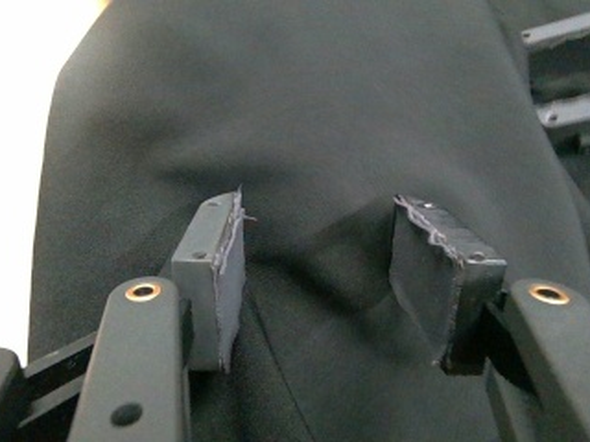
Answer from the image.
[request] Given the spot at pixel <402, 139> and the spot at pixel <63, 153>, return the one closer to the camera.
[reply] The spot at pixel <63, 153>
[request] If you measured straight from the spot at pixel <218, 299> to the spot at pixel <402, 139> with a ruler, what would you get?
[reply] 10.5 cm
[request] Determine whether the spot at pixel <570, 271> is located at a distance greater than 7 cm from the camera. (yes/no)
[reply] Yes
